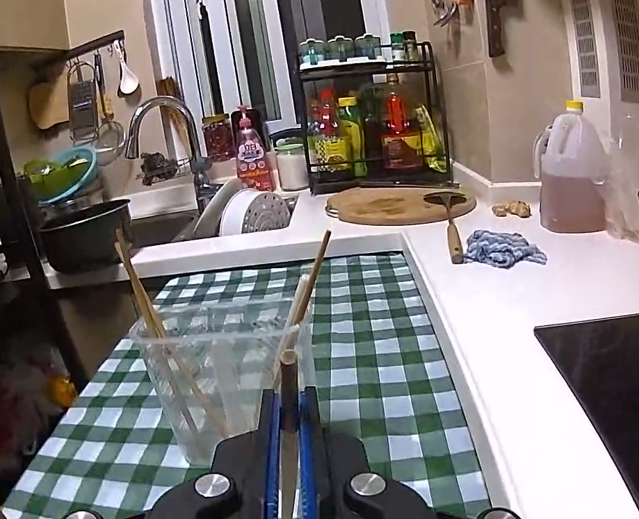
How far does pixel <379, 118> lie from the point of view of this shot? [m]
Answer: 1.206 m.
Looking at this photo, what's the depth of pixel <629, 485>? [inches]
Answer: 8.7 in.
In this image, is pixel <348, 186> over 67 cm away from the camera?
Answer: Yes.
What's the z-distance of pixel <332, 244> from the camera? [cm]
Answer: 83.3 cm.
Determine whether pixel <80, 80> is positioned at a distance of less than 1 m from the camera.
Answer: No.
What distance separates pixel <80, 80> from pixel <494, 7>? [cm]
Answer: 131.5 cm.
